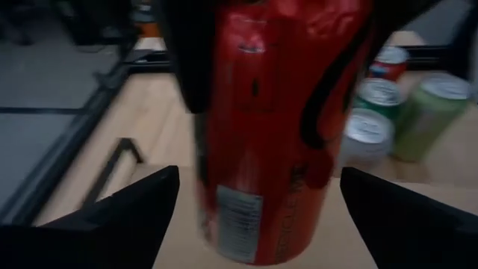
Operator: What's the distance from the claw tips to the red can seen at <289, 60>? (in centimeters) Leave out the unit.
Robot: 5.7
